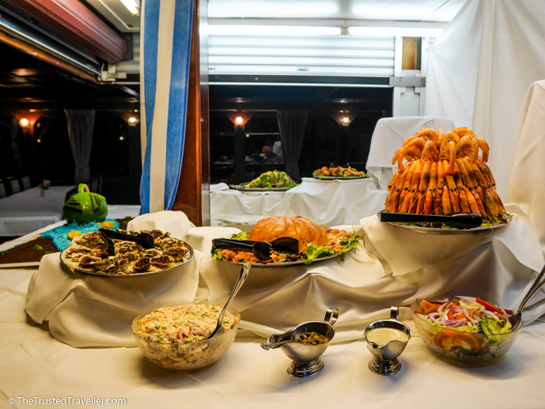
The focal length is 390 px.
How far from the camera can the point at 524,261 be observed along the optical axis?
79.4 inches

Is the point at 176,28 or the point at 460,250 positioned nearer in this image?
the point at 460,250

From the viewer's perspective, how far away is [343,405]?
1380 mm

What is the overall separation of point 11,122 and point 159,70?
3943mm

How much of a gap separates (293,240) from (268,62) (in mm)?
5834

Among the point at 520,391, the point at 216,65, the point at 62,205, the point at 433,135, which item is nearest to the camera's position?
the point at 520,391

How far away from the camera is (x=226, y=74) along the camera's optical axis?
7.19m

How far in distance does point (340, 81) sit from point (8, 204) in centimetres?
576

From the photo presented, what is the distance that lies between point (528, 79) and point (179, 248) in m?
3.70

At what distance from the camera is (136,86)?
7070 mm

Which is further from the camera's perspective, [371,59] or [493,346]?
[371,59]

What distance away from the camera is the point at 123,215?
17.9ft

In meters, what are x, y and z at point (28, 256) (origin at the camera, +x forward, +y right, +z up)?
(3.18, -1.97, -0.42)

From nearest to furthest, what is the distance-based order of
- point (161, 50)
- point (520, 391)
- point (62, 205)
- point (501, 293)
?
point (520, 391) → point (501, 293) → point (161, 50) → point (62, 205)

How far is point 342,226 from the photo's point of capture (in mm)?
2838

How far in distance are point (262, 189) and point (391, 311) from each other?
13.6ft

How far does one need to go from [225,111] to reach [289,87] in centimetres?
128

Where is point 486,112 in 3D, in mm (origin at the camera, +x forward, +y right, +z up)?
(4215, 2289, 983)

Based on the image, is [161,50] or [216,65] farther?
[216,65]

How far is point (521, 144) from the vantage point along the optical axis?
8.03 ft

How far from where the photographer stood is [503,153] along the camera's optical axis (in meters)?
4.11

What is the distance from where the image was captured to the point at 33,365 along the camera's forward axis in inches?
65.1

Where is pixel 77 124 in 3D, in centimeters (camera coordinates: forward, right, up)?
(693, -344, 141)
